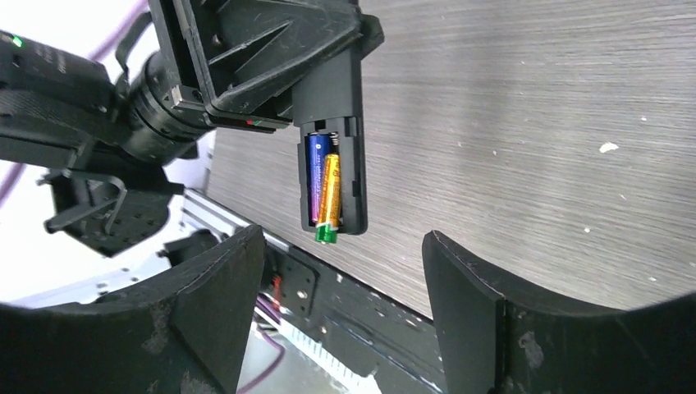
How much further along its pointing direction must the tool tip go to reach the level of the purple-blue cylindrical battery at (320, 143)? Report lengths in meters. Still 0.048 meters.
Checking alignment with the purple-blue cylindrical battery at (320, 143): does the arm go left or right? Looks like left.
